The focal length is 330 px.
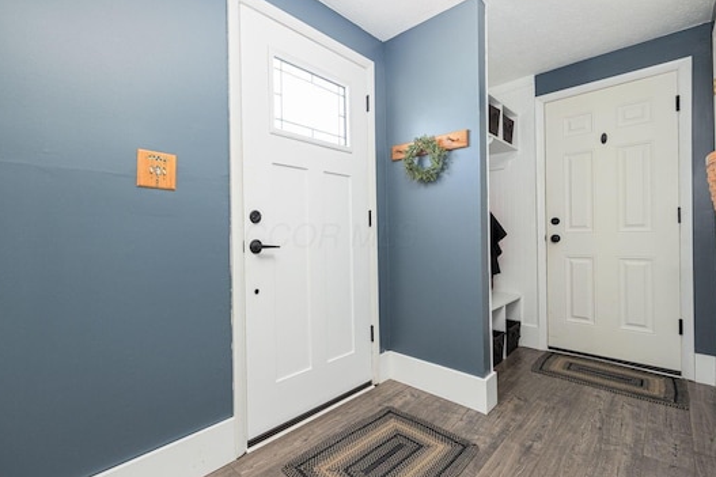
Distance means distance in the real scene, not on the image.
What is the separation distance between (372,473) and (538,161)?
2.75 m

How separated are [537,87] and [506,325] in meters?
2.10

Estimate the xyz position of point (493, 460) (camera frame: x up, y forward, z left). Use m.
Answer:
(-1.02, 1.60, -0.61)

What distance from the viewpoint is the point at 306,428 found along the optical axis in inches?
70.5

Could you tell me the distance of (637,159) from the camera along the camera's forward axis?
8.81 feet

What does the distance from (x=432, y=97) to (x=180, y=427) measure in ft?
7.48

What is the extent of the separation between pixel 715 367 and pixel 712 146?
1455 millimetres

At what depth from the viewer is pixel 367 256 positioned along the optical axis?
7.52 feet

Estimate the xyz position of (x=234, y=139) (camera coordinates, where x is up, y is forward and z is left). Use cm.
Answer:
(48, 153, 60)

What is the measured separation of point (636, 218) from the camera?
2.71 meters

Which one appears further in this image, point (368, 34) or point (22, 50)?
point (368, 34)

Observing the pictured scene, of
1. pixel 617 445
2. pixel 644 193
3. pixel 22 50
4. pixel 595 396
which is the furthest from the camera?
pixel 644 193

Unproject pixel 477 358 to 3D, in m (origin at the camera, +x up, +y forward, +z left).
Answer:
(-0.71, 2.05, -0.69)

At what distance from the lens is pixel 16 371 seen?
97cm

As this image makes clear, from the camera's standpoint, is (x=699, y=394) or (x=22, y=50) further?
(x=699, y=394)

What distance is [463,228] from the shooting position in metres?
2.09

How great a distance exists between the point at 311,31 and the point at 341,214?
1087 millimetres

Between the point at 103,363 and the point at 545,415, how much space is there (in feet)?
7.32

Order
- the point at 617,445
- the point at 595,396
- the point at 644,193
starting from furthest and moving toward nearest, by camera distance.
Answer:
the point at 644,193, the point at 595,396, the point at 617,445

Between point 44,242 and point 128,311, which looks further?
point 128,311

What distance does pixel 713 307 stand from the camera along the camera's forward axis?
244 cm

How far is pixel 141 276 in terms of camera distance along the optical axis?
1245 millimetres

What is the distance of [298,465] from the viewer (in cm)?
150
